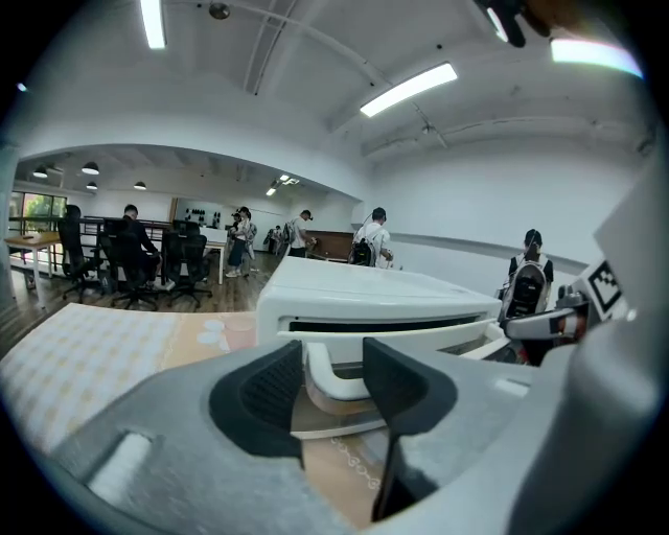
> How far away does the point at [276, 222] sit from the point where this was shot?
4898 millimetres
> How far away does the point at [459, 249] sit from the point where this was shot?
2039 millimetres
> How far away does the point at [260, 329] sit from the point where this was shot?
123 millimetres
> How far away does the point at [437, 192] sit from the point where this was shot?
2217 millimetres
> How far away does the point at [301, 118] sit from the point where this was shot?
2200 millimetres
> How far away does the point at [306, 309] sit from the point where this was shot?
131 millimetres
